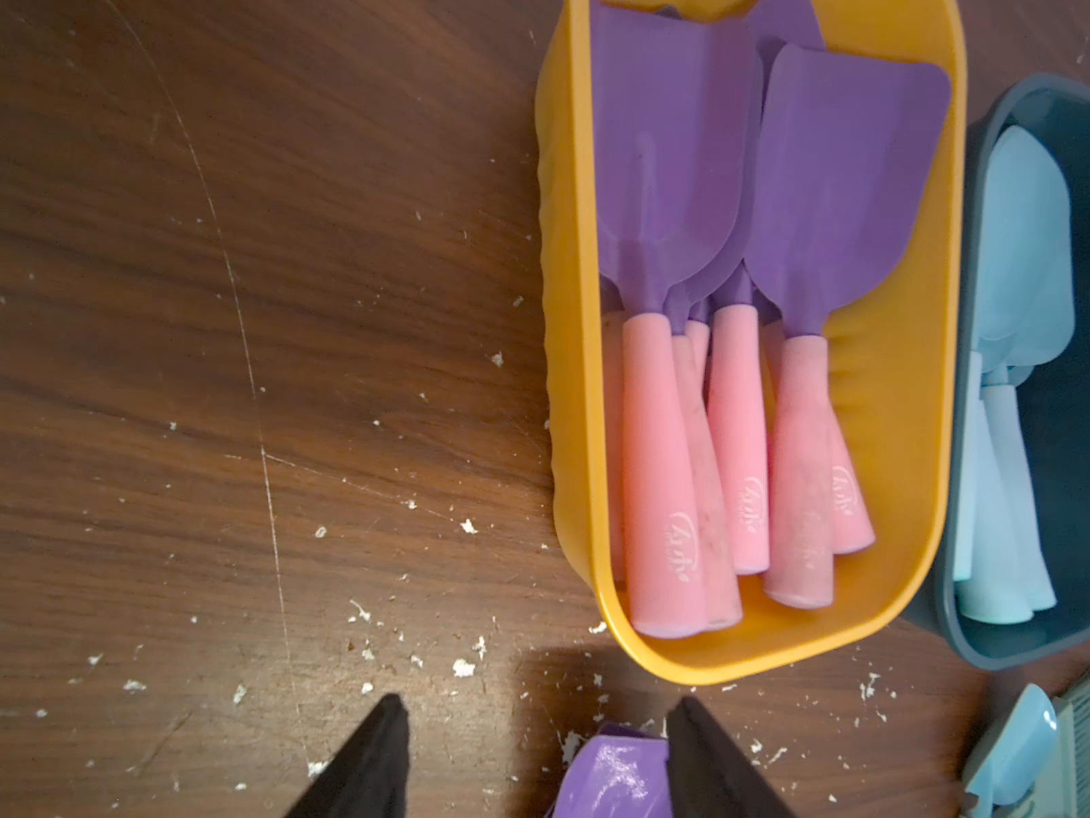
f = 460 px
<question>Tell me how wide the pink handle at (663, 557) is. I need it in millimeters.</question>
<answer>About 25 millimeters.</answer>
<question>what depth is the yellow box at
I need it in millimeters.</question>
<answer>About 194 millimeters.</answer>
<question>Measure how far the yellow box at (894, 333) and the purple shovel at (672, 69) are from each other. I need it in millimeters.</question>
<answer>About 136 millimeters.</answer>
